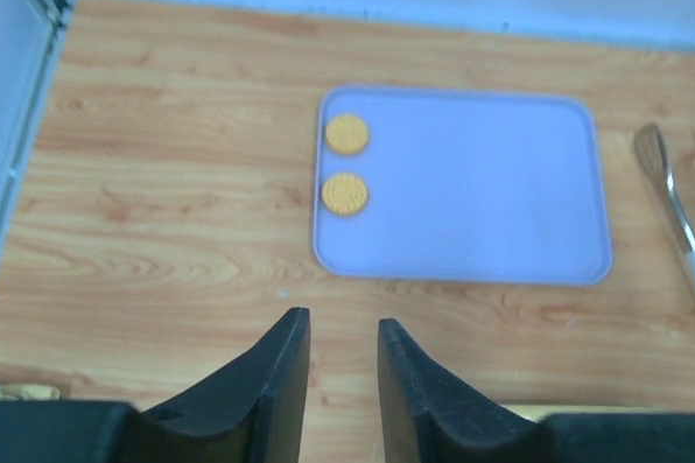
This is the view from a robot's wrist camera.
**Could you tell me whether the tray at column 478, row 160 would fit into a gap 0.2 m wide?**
no

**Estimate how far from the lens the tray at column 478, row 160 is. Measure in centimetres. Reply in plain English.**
The tray at column 478, row 160 has a depth from the camera of 55.1 cm.

